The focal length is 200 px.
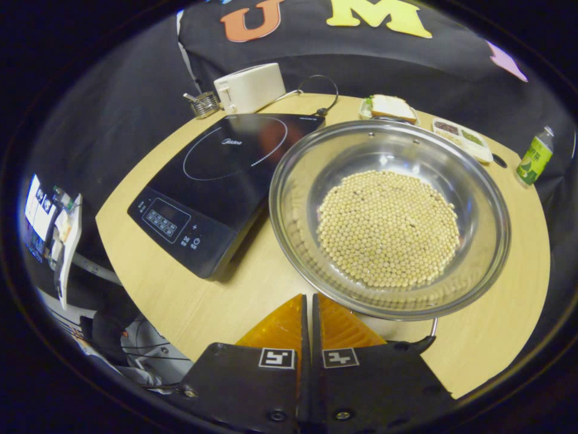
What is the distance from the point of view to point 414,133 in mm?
214

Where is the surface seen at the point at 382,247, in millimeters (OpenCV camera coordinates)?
(102, 38, 193)

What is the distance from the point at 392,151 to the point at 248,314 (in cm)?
31.3

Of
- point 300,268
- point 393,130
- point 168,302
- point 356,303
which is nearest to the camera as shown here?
point 356,303

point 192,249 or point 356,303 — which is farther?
point 192,249

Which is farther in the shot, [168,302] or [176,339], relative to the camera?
[168,302]

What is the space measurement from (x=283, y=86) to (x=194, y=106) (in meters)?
0.319

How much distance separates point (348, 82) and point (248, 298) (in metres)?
0.786

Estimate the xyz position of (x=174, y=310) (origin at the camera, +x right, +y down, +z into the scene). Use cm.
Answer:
(-15.2, 13.5, 19.2)

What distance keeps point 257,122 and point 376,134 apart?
229 millimetres

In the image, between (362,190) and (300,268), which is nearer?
(300,268)

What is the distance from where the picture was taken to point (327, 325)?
9.2 cm

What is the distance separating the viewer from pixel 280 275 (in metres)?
0.208

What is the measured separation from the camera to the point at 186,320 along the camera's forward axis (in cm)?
18.3

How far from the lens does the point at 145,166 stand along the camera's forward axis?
434mm

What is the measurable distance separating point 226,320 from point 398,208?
0.259m

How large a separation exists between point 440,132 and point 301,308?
0.496 meters

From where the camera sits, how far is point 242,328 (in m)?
0.174

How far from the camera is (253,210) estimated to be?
8.33 inches

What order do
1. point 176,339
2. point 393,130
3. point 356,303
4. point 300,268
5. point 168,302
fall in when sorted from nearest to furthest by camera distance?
point 356,303, point 300,268, point 176,339, point 168,302, point 393,130

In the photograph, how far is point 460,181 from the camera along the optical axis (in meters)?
0.192

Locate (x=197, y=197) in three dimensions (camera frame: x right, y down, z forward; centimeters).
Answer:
(-12.1, -3.0, 23.4)

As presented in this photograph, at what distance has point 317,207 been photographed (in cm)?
23.0
